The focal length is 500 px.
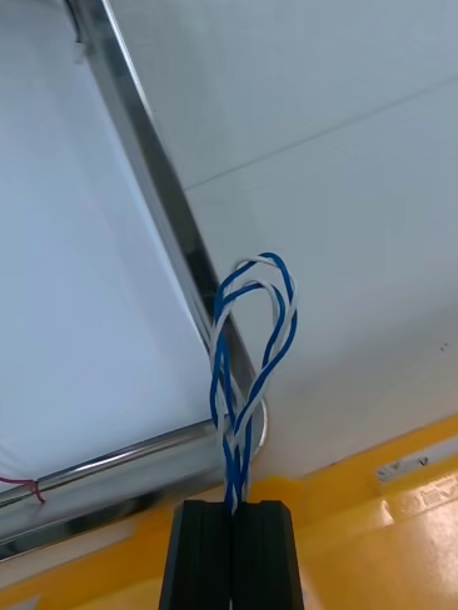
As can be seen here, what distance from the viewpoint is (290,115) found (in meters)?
0.257

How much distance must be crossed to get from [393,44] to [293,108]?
62 mm

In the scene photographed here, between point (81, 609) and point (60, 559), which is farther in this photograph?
point (60, 559)

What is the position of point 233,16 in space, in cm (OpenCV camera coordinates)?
(0.2, -14.9, 24.6)

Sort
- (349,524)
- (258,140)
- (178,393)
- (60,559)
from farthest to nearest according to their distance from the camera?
(60,559)
(178,393)
(258,140)
(349,524)

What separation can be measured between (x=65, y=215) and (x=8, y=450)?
14.4 cm

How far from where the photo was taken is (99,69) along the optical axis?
0.816ft

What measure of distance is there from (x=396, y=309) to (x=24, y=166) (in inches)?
8.65

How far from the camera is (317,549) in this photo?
239 millimetres

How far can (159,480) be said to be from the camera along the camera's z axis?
273 mm

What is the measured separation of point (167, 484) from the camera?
10.64 inches

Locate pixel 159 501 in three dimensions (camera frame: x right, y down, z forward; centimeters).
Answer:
(-3.7, 10.5, 27.0)

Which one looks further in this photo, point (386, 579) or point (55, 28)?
point (386, 579)

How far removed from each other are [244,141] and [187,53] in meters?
0.054

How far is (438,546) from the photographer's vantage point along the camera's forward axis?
285 mm

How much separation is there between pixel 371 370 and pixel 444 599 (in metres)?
0.143

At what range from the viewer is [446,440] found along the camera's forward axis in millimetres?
269

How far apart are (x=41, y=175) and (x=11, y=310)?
7.7 cm

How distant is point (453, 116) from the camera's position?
0.258 metres

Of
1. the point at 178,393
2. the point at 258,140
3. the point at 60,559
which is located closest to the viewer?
the point at 258,140

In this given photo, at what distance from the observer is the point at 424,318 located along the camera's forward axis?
28.4 cm

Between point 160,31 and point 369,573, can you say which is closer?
point 160,31

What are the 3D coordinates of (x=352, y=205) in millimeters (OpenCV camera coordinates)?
(68, -55, 269)
